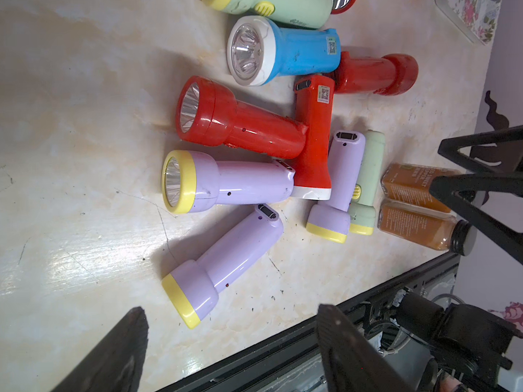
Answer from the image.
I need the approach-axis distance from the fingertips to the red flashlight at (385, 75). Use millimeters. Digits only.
239

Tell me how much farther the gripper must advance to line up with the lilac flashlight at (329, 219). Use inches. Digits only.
6.5

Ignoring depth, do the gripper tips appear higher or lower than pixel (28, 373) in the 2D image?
higher

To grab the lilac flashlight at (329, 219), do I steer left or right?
right

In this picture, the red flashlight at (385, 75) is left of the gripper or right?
right

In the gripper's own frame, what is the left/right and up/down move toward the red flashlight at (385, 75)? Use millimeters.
178 to the right, 68 up

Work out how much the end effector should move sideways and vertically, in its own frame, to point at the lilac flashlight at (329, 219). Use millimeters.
112 to the right, 66 down

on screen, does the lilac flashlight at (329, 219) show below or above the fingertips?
above

